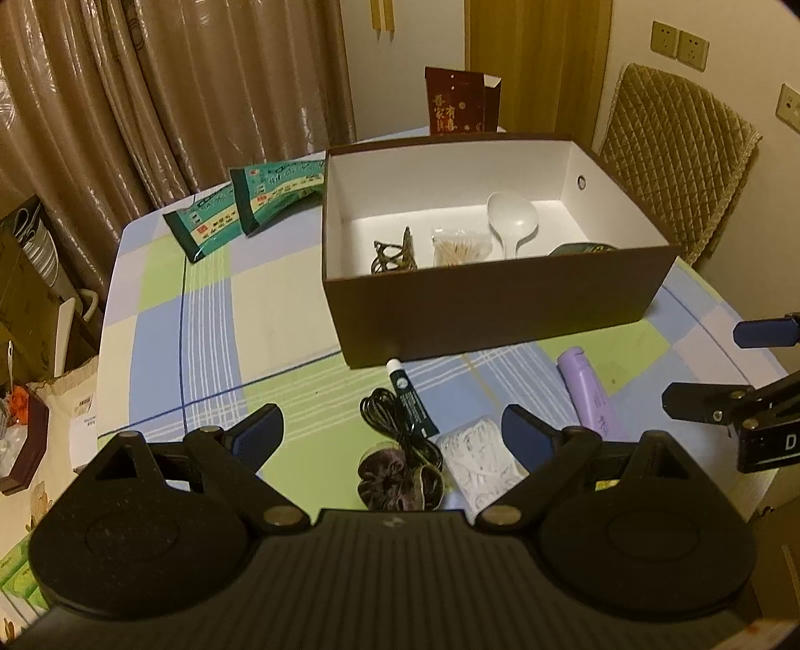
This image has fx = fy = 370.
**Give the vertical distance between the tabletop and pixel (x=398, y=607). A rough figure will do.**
25 centimeters

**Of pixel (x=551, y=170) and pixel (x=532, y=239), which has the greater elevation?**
pixel (x=551, y=170)

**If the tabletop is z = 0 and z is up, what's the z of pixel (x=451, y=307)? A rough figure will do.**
7 centimeters

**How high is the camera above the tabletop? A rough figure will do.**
31 centimeters

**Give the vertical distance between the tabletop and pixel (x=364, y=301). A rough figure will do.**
9 centimeters

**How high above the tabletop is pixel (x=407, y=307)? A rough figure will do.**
8 centimeters

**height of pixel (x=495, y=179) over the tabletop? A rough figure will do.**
4 centimeters

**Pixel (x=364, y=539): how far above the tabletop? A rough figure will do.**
24 centimeters

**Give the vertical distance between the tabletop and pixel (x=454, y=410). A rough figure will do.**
0 centimeters

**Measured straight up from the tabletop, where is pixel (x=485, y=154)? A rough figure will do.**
8 centimeters

